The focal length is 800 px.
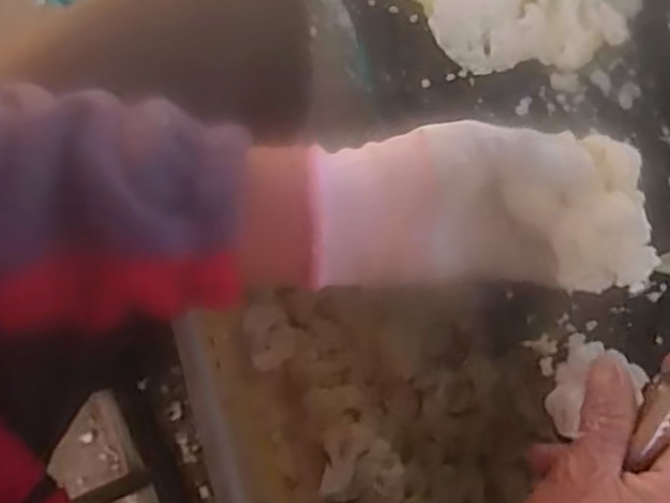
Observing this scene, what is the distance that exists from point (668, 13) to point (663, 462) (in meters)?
0.28

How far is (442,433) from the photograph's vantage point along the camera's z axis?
59.7cm

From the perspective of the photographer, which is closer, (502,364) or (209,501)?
(502,364)

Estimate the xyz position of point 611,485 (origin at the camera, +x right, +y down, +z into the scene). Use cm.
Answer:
(11.1, 9.3, 31.0)

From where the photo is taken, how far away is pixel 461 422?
59.8cm

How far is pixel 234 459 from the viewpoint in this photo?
1.793 ft

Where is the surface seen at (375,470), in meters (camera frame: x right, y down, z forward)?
(0.029, 0.142, 0.526)

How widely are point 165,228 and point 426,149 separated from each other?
115mm

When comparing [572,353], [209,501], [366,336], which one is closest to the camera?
[572,353]

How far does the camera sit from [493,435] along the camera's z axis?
1.979 feet

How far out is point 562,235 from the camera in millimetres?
366

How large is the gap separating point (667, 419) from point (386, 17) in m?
0.29

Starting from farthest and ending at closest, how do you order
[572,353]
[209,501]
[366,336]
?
[209,501] > [366,336] > [572,353]

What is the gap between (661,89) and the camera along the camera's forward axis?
17.86 inches

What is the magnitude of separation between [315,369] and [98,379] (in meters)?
0.34

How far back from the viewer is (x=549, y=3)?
0.42 metres

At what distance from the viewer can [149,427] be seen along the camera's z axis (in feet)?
2.67

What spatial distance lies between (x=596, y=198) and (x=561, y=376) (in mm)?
109

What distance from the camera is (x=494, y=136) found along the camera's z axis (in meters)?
0.34

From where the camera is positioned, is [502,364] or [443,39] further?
[502,364]

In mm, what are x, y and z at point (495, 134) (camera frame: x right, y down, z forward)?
(72, -52, 346)

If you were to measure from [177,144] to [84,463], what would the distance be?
22.49 inches
